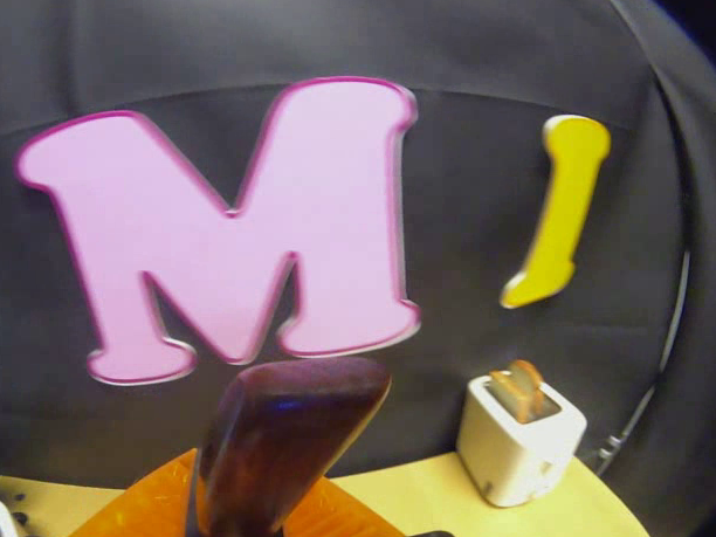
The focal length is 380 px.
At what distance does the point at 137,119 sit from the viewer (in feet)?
0.76

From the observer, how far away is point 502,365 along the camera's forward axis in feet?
1.79

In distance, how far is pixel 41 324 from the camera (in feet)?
0.84

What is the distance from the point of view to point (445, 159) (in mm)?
349

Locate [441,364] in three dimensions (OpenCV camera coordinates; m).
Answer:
(0.118, 0.137, 0.478)

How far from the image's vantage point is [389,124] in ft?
1.02

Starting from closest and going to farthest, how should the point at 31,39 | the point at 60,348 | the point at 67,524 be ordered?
the point at 31,39 → the point at 60,348 → the point at 67,524

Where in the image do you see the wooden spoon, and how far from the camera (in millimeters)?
(276, 443), 58 millimeters

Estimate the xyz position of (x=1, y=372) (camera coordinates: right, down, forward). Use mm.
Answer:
(-370, 130, 253)

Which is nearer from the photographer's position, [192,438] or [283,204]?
[283,204]

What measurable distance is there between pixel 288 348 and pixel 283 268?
96 millimetres

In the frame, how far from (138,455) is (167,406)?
13.5cm

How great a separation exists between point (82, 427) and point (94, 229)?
294 millimetres

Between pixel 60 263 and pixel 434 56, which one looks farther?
pixel 434 56

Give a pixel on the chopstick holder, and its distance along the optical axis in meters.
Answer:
(518,440), 0.427 meters

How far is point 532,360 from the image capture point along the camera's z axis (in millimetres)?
578

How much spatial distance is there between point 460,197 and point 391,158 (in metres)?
0.09

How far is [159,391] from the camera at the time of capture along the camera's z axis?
334 millimetres

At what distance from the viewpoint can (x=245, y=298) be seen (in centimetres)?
32.1
